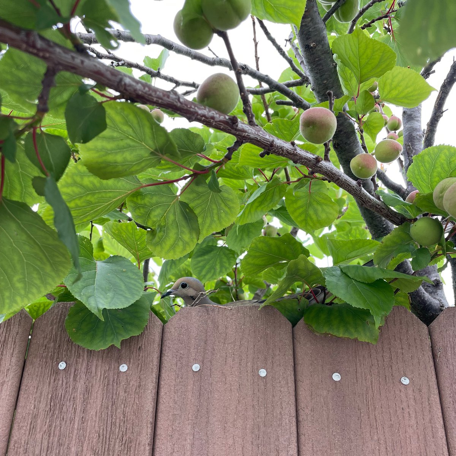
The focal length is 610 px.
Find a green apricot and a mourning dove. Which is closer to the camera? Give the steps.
Green apricot: pixel (219, 93), depth ≈ 49.6 cm
Mourning dove: pixel (202, 298), depth ≈ 76.3 cm
Depths: 49.6 < 76.3
Closer: green apricot
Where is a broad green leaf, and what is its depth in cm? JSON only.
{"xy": [127, 143], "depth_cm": 48.8}
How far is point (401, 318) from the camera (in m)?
0.62
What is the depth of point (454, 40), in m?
0.39
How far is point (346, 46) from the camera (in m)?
0.63
